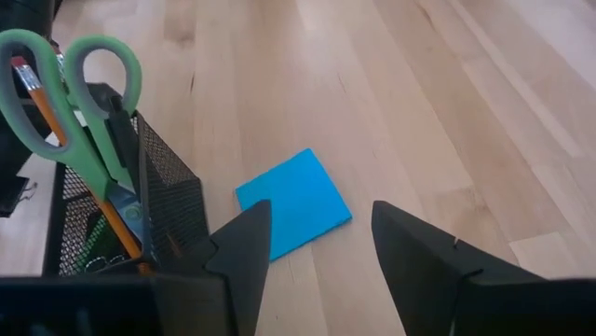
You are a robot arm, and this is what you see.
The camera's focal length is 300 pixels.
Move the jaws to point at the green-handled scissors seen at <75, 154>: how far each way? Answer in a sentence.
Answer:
Pointing the fingers straight at the green-handled scissors seen at <75, 154> calls for a shift of 146 mm left and 0 mm up.
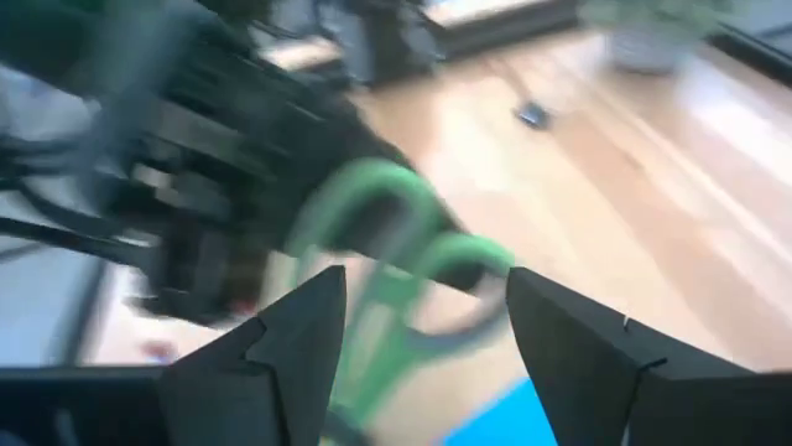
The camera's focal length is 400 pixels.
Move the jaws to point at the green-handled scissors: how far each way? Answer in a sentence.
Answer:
Pointing the fingers straight at the green-handled scissors calls for a shift of 13 mm left and 21 mm up.
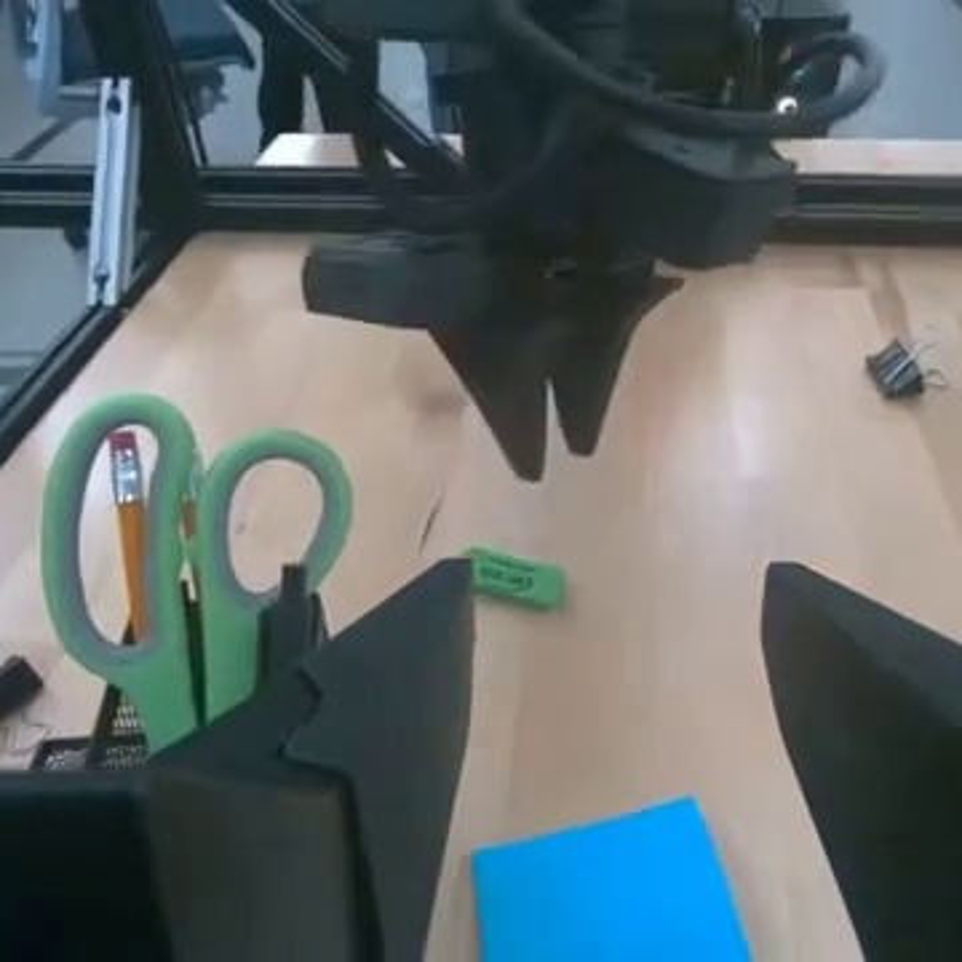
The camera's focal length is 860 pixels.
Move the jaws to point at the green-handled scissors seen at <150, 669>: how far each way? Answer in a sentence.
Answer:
Pointing the fingers straight at the green-handled scissors calls for a shift of 108 mm left and 64 mm down.
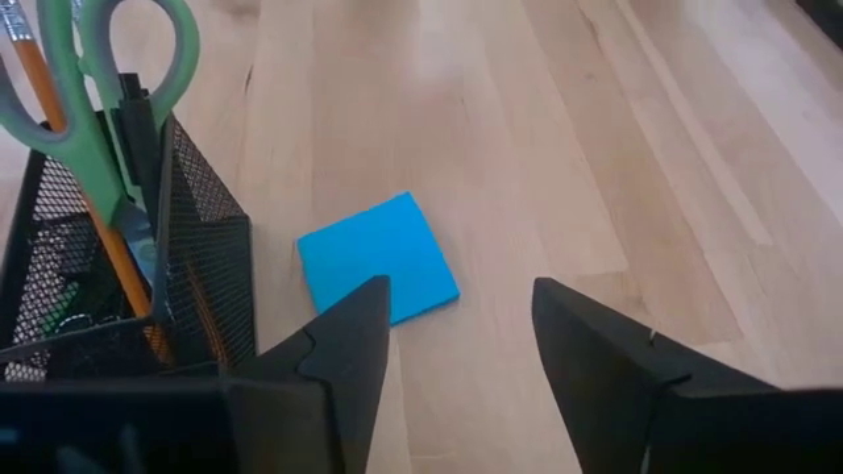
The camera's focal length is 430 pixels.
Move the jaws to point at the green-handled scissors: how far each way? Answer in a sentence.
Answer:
Pointing the fingers straight at the green-handled scissors calls for a shift of 147 mm left and 32 mm up.
